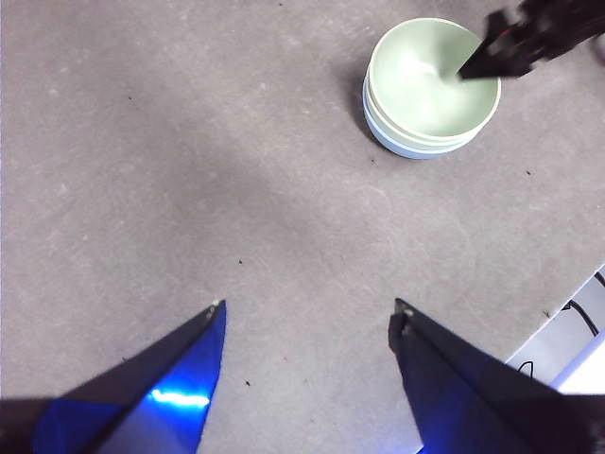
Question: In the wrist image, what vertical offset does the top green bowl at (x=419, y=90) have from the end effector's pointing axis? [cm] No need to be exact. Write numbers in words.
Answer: up by five centimetres

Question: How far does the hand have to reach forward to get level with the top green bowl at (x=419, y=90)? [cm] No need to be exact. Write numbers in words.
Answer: forty-two centimetres

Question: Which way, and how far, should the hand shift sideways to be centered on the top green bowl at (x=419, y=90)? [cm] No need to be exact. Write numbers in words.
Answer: right by thirteen centimetres

